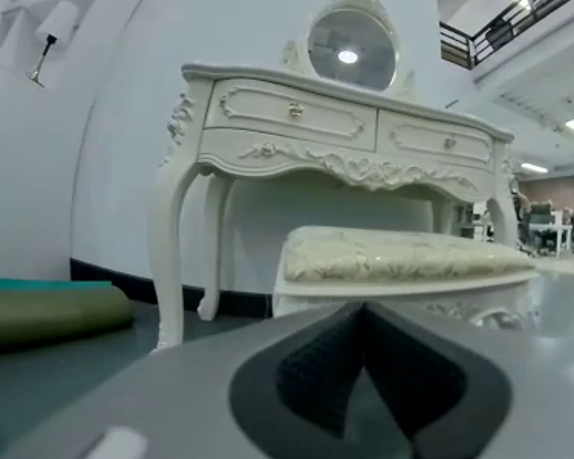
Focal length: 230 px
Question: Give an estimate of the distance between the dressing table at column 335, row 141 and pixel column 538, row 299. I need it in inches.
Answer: 59.5 inches.

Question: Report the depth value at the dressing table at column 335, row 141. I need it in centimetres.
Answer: 48.7 centimetres.

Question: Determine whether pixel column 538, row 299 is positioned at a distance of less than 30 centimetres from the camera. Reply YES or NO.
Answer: NO.

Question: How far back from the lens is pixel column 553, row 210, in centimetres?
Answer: 302.8 centimetres.

